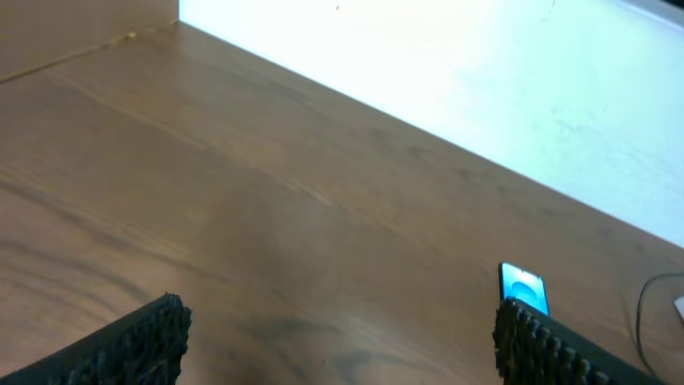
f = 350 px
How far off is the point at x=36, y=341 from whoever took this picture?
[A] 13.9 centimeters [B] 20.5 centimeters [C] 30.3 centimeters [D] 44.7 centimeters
C
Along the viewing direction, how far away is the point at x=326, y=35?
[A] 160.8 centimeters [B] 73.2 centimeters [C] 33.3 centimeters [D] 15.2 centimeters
B
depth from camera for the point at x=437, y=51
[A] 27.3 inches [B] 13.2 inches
A
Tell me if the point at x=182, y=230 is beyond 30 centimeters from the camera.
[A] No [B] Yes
B
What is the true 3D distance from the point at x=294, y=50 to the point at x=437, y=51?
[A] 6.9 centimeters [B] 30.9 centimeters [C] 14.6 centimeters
B
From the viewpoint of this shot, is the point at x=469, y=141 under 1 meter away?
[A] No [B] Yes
B
